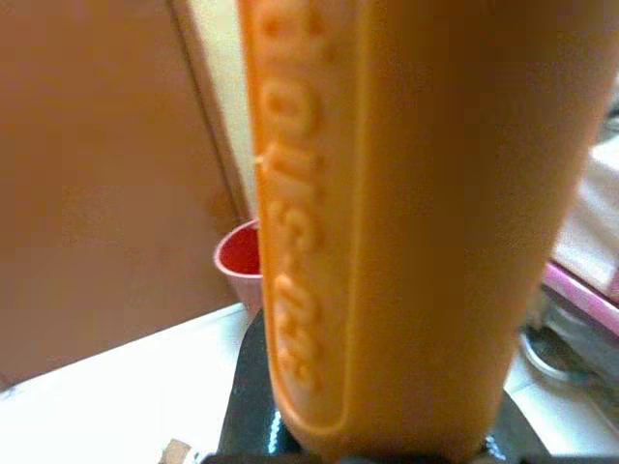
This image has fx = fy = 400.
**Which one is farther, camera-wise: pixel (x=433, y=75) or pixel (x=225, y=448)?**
Pixel (x=225, y=448)

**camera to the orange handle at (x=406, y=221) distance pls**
4.5 cm

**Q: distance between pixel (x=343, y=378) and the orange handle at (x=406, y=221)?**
2.6 cm

